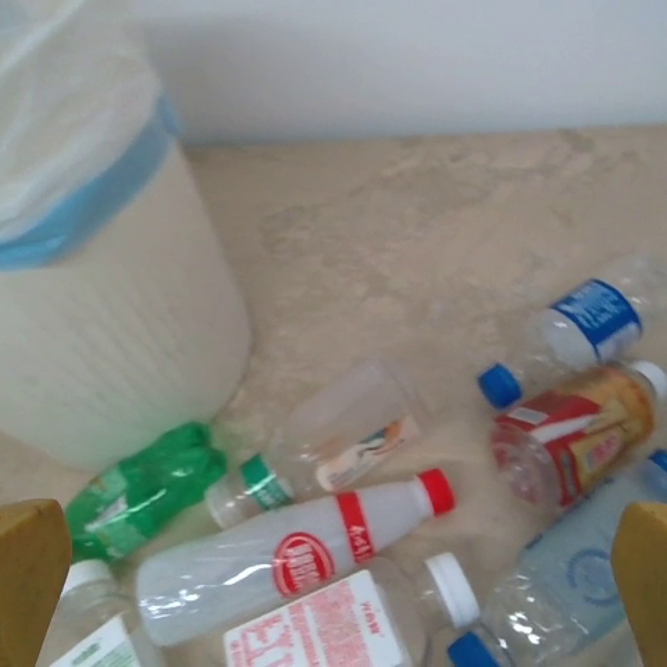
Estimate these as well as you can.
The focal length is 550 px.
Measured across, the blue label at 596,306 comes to 5.1 cm.
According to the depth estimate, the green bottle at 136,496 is 38.3 cm from the camera.
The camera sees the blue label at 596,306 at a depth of 38.0 cm.
